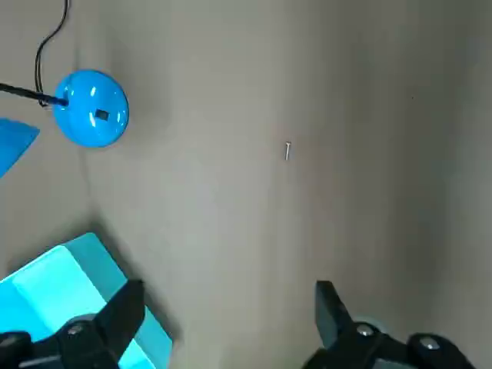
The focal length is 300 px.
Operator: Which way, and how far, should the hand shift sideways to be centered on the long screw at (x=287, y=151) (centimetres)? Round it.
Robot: 8 cm to the right.
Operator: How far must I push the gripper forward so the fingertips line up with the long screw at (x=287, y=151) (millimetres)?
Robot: Approx. 423 mm.
